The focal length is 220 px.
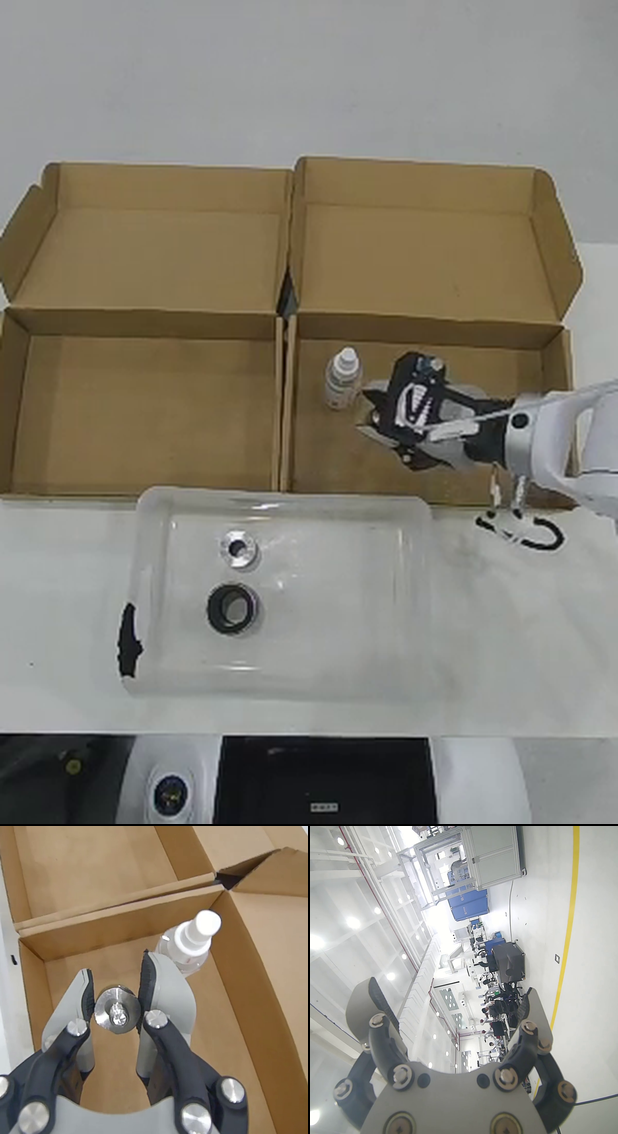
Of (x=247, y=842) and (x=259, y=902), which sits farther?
(x=247, y=842)

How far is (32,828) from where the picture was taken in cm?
28.2

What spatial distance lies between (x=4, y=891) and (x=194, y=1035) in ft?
0.81

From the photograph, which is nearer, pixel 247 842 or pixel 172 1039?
pixel 172 1039

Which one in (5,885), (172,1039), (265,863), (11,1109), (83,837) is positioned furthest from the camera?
(83,837)

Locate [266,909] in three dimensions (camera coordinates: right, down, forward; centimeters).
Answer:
(12.1, -7.7, 24.4)

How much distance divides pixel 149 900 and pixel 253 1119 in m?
0.26

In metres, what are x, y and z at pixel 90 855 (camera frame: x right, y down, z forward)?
(-0.089, -0.176, 0.285)

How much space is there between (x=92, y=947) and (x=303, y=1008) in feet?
0.74

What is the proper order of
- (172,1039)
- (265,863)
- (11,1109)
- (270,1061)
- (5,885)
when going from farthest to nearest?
(270,1061)
(265,863)
(5,885)
(172,1039)
(11,1109)

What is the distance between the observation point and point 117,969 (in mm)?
257

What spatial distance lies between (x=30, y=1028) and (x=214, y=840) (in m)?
0.28

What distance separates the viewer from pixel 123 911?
203 millimetres

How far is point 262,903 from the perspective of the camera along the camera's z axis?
9.59 inches

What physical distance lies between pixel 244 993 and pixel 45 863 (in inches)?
11.96

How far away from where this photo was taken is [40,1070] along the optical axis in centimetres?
6.8

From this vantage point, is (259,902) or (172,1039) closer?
(172,1039)

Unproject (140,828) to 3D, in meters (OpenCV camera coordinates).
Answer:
(-0.020, -0.225, 0.306)

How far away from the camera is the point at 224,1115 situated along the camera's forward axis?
2.67 inches

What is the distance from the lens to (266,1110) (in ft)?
0.82

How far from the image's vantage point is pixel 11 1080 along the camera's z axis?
6.8 cm

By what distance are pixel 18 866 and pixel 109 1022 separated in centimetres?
27.3

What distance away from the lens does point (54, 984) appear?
24.2cm
